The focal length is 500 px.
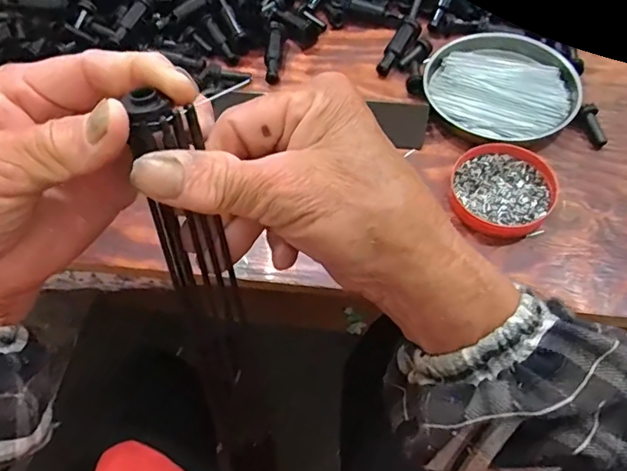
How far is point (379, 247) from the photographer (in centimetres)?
18.0

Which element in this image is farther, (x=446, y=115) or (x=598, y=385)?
(x=446, y=115)

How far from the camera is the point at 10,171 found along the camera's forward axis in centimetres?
17.6

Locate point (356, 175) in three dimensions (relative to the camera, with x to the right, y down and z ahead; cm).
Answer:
(1.5, -2.2, 18.0)

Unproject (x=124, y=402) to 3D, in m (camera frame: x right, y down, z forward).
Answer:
(-0.449, 0.396, 1.181)

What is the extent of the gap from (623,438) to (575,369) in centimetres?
3.1

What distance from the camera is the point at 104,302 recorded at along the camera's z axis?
124.4 centimetres

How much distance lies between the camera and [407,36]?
0.49m

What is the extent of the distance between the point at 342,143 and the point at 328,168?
0.037 ft

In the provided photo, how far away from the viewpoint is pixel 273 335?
1182 mm

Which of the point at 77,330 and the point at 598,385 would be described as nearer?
the point at 598,385

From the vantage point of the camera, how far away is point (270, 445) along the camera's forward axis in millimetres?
1114

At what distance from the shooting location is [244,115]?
20.0 cm

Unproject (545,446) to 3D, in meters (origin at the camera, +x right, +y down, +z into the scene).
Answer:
(0.084, 0.077, 0.181)

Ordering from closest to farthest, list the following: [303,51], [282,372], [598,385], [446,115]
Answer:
[598,385] → [446,115] → [303,51] → [282,372]

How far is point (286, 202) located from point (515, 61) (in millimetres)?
397

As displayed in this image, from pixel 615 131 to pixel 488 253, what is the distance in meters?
0.18

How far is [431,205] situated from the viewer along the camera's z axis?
186mm

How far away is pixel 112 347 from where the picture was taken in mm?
1213

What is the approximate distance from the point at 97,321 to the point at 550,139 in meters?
1.12

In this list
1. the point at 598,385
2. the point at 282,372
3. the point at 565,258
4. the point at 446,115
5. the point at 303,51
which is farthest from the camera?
the point at 282,372

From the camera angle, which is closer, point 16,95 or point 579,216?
point 16,95

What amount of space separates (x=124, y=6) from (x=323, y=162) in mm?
429
